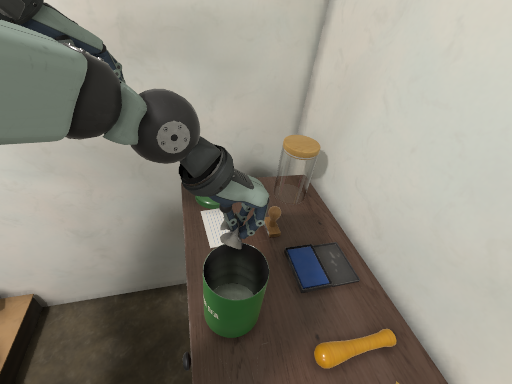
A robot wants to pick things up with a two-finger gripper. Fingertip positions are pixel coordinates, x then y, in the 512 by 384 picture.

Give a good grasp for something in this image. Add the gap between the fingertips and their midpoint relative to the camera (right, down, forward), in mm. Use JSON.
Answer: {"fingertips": [[347, 336], [360, 364]], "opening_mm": 45, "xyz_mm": [173, 280, 444]}

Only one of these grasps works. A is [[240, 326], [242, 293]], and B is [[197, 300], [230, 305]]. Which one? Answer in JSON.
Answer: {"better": "A", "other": "finger_hits_object"}

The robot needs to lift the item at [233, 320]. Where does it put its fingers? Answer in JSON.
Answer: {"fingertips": [[201, 315], [225, 291]]}

